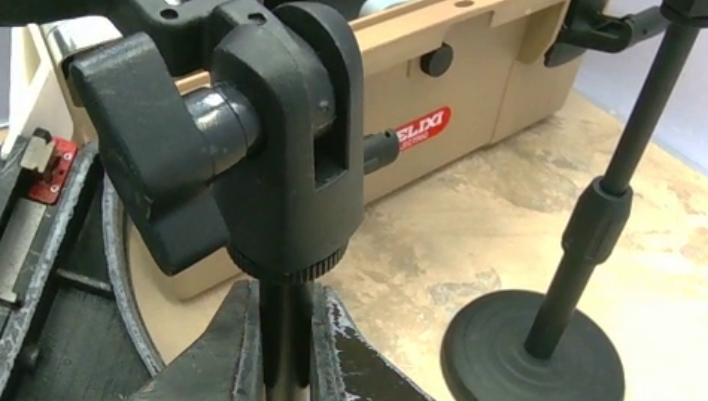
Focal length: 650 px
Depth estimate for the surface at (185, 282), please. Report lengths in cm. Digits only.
41.0
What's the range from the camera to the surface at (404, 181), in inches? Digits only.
20.4
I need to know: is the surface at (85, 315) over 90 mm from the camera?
yes
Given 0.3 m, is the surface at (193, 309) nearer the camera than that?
no
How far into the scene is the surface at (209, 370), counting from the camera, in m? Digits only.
0.095
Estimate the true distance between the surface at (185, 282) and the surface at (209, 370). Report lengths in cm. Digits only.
32.7
